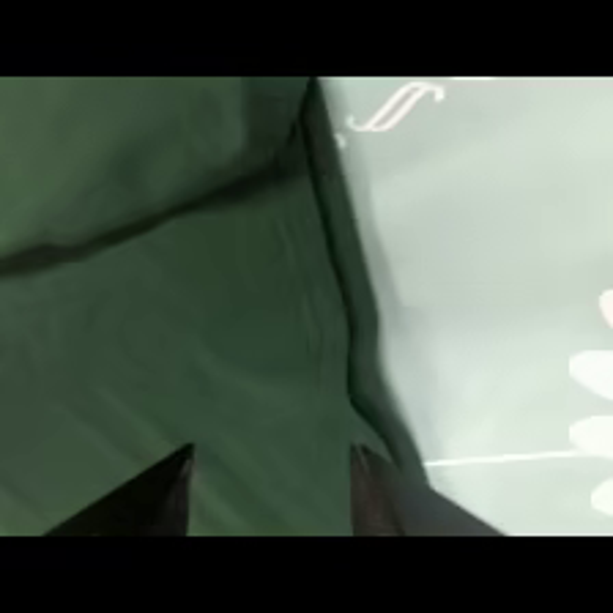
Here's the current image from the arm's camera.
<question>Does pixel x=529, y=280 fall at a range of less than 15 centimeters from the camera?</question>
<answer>No.</answer>
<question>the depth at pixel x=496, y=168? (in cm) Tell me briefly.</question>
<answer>About 18.3 centimeters from the camera.</answer>
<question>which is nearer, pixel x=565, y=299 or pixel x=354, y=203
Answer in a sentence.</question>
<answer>It's pixel x=565, y=299.</answer>
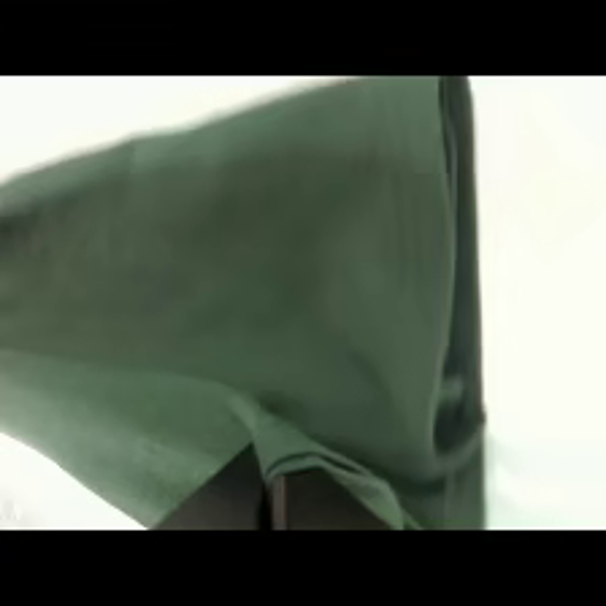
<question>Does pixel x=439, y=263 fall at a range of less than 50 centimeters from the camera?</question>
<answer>Yes.</answer>
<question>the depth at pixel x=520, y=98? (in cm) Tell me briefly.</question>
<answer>About 18.3 centimeters from the camera.</answer>
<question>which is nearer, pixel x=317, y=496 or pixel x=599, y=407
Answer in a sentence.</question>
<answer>It's pixel x=317, y=496.</answer>
